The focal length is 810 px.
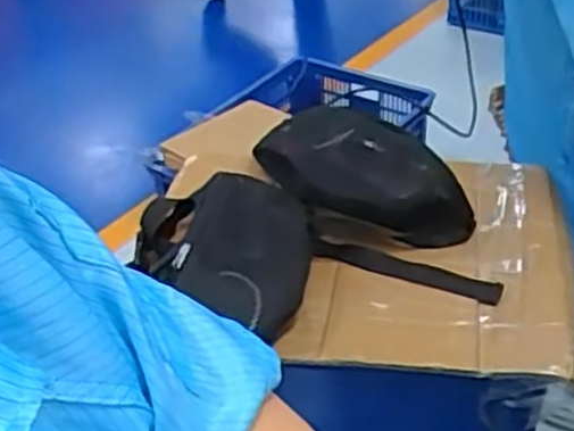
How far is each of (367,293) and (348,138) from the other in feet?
0.66

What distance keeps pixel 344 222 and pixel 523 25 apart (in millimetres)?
337

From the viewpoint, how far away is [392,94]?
189.8cm

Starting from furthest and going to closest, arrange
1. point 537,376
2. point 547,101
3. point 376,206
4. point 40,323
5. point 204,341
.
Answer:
point 547,101 > point 376,206 > point 537,376 > point 204,341 > point 40,323

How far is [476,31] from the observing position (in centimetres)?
260.6

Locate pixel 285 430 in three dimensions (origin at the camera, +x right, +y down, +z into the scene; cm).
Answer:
(-0.1, 10.6, 40.0)

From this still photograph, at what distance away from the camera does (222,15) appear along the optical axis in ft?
9.40

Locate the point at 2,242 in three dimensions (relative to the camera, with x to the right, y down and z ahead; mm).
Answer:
(-92, 9, 261)

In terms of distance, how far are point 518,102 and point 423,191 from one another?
0.948ft

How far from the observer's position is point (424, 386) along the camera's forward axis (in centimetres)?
74.5

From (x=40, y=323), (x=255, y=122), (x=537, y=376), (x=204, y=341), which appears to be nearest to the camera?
(x=40, y=323)

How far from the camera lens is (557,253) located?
83.7cm

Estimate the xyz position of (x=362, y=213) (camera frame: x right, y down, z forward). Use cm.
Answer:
(8.1, -0.2, 87.9)

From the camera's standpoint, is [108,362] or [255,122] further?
[255,122]

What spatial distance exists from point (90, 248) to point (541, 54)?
0.78 meters

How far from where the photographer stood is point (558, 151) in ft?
3.33

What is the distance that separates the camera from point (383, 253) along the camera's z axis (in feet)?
2.79

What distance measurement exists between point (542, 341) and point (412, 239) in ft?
0.61

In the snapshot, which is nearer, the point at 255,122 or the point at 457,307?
the point at 457,307

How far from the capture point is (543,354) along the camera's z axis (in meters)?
0.72

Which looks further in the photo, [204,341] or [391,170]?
[391,170]

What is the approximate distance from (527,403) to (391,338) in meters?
0.14

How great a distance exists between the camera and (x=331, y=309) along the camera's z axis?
0.79m
